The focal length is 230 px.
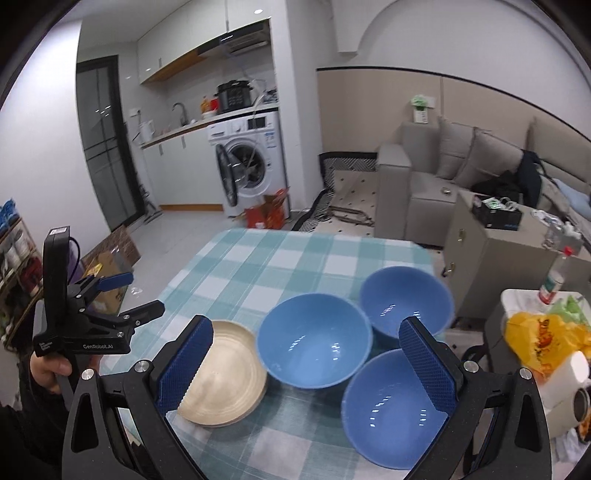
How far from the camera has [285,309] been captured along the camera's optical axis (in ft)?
1.22

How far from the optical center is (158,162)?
1952 millimetres

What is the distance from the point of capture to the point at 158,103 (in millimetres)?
1875

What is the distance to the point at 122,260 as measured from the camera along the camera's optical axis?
51.76 inches

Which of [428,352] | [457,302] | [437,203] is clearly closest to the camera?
[428,352]

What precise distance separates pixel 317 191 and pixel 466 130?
1340mm

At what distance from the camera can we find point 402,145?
4.976ft

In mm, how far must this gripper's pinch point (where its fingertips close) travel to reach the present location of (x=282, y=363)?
247

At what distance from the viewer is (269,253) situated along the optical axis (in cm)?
64.1

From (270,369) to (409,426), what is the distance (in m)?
0.22

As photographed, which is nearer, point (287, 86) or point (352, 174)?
point (287, 86)

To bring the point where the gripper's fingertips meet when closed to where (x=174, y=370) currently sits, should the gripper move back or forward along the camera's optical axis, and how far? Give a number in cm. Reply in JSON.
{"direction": "back", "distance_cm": 5.7}

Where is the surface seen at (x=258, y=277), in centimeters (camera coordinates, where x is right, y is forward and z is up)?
(-12.0, 56.4, -5.5)

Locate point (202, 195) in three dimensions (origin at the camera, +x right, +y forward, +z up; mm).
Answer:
(-1019, 2022, 595)

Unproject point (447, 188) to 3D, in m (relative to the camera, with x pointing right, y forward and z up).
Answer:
(0.852, 1.138, 0.405)

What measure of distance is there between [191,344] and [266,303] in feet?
1.34

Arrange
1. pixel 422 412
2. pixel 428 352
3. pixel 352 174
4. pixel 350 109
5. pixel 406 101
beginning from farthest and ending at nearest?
1. pixel 352 174
2. pixel 350 109
3. pixel 406 101
4. pixel 422 412
5. pixel 428 352

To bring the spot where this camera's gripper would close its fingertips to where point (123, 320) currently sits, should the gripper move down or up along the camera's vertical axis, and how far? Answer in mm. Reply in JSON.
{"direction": "down", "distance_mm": 24}

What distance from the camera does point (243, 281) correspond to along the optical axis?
21.84 inches

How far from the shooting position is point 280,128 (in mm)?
1384

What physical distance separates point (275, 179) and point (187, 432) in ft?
5.19

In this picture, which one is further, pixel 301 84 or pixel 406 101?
pixel 406 101

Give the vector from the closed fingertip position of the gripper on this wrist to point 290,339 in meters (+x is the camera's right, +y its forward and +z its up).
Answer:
(-0.028, 0.241, -0.108)

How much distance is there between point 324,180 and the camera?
79.01 inches

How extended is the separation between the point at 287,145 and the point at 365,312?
1.38 meters

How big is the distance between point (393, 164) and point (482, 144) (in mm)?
626

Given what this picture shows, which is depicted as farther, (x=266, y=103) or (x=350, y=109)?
(x=350, y=109)
